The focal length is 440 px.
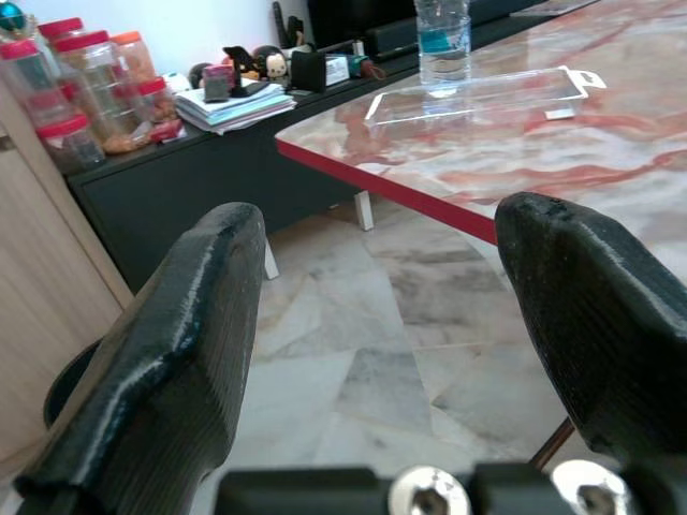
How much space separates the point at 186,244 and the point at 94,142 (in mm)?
1093

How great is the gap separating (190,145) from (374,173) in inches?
32.12

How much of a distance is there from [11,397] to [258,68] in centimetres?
109.3

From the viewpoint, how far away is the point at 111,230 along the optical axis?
1.020m

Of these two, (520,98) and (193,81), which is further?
(193,81)

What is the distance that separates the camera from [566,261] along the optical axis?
70mm

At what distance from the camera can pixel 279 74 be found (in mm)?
1374

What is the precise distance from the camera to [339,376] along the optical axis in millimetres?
1079

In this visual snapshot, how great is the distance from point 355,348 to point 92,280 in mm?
642

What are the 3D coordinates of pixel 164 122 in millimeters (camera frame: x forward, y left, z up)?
(1119, 458, 337)

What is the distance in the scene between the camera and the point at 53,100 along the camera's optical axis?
0.934 meters

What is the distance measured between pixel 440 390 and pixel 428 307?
0.278 meters

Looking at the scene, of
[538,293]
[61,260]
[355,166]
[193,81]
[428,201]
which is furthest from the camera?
[193,81]

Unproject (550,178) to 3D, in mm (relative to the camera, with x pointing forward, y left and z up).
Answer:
(273, -134, 47)

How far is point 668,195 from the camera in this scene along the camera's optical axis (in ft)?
0.766

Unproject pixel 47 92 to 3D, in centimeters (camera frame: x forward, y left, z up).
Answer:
(92.5, 63.1, 34.4)

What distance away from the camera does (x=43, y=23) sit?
3.684 feet

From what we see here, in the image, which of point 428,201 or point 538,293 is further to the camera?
point 428,201

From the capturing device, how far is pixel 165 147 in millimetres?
1016

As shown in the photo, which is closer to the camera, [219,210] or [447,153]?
[219,210]

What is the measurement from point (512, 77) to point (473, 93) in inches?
1.53

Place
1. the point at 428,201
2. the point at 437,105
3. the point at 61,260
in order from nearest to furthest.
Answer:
the point at 428,201 → the point at 437,105 → the point at 61,260

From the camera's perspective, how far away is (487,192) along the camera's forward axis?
27.4cm
